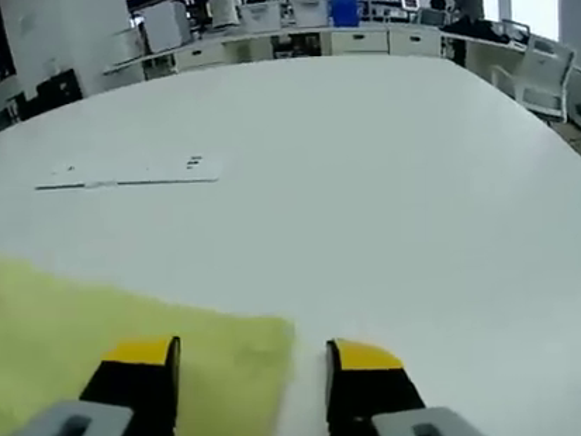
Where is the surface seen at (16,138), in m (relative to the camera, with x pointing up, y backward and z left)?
(0.252, -0.625, 0.874)

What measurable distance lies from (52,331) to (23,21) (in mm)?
3347

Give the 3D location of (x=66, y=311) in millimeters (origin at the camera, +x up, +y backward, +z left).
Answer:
(-63, -143, 139)

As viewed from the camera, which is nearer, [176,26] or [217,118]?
[217,118]

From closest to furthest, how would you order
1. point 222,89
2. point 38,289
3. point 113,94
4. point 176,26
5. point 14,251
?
point 38,289, point 14,251, point 222,89, point 113,94, point 176,26

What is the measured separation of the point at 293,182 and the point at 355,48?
6.265 ft

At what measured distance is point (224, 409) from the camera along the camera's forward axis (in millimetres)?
106

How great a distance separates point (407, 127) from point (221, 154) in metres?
0.211

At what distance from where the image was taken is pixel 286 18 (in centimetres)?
182.6

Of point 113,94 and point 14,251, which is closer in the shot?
point 14,251

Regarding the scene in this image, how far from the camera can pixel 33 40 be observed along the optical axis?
1.613 meters

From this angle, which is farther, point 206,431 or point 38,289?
point 38,289

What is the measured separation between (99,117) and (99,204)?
0.432 metres

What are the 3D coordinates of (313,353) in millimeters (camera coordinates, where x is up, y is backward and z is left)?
(-63, -128, -12)

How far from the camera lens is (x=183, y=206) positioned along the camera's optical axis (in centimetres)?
23.0

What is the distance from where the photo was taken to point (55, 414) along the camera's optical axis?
1.76 inches

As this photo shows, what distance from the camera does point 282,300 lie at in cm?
15.5

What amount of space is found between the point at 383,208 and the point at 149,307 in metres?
0.166

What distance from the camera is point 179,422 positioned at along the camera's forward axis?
0.099 meters

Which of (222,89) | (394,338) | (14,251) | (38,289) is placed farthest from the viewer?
(222,89)

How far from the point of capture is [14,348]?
11.4cm

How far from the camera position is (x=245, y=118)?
1.232 ft

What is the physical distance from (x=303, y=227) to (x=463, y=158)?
7.14 inches
